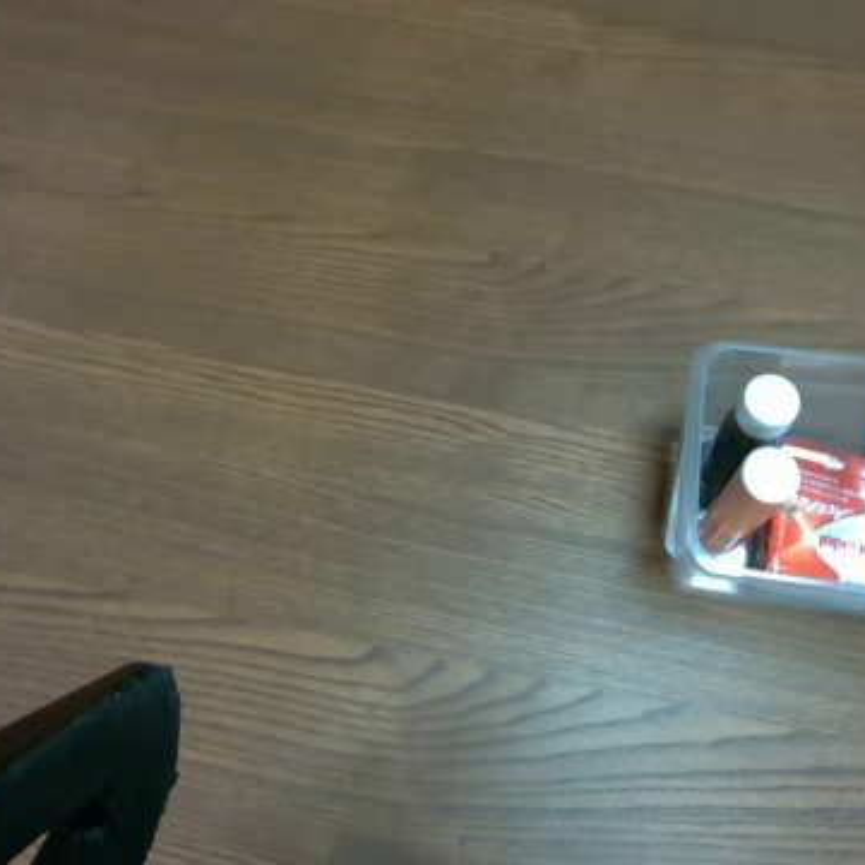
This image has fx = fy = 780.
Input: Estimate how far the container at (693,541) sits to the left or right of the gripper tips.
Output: Right by 72 mm.
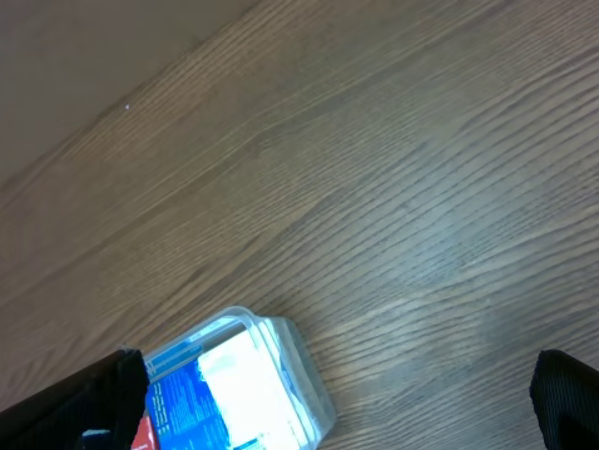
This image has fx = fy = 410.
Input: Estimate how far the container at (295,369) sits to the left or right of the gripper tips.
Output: Left by 35 mm.
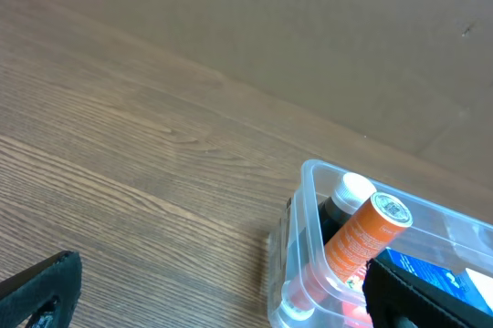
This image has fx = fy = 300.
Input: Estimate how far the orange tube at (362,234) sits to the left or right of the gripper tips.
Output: Right by 88 mm.
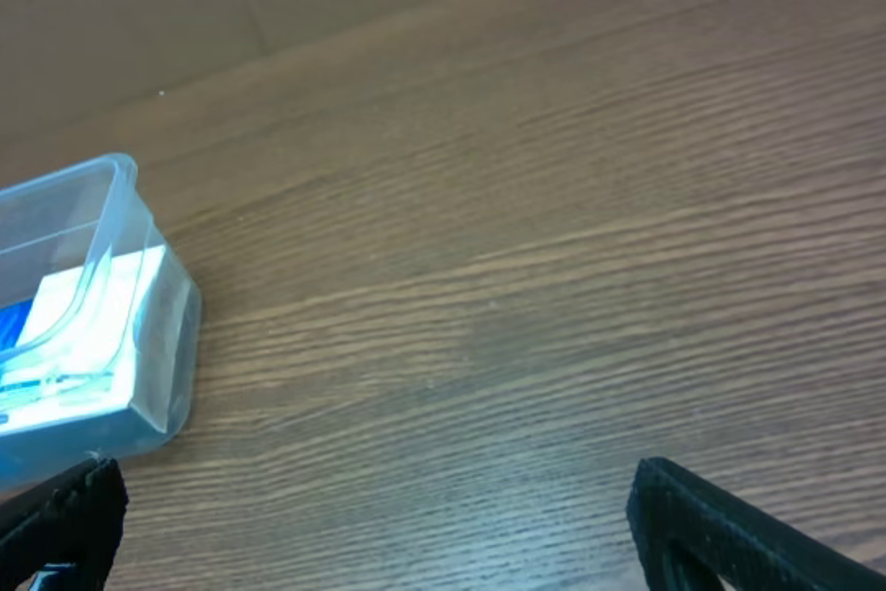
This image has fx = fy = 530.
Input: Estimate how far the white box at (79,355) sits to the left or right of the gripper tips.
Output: Left by 146 mm.
